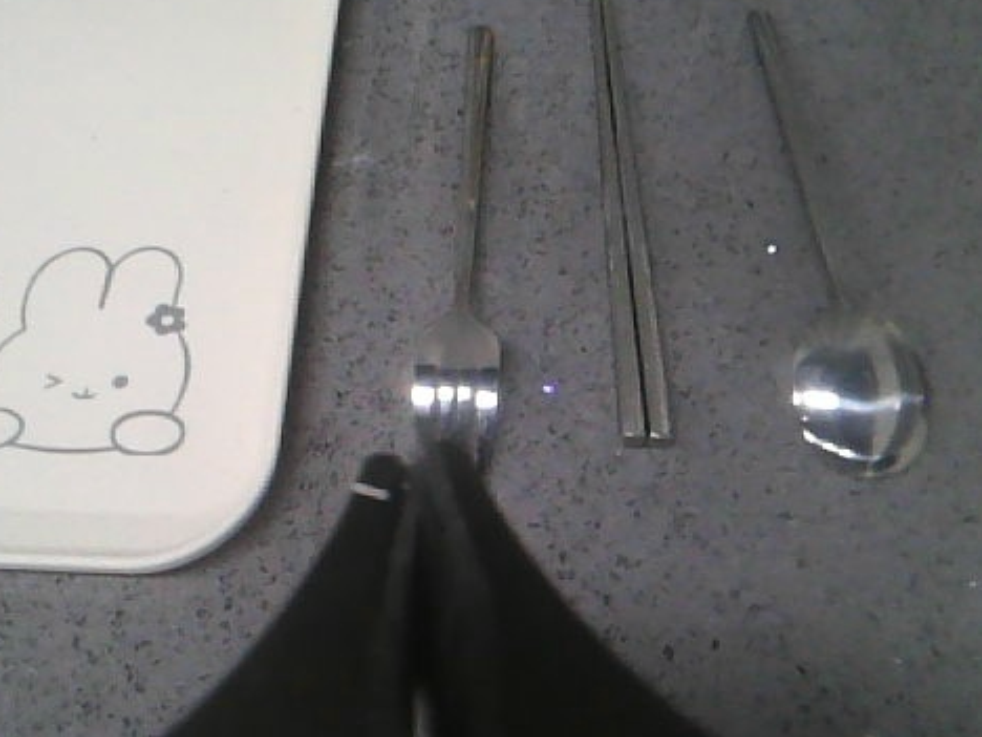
How far must the end effector move forward until its tips are level with the spoon @ (857, 387) in metres? Just the number.

0.161

Sideways distance, fingertips to the spoon @ (857, 387) in metres?

right 0.123

